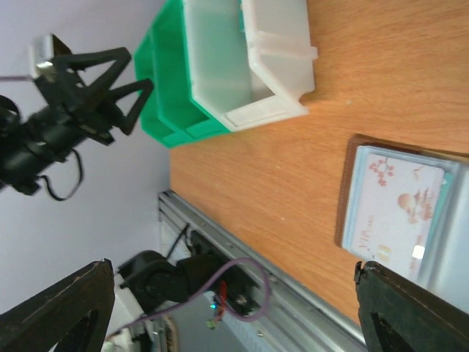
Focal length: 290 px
- In a 180-degree rotated copy of this photo, is the gripper to the right of the card seen at 399,194?
= yes
- Swiping the card seen at 399,194 toward the gripper: left or right, from the camera's view?
= left
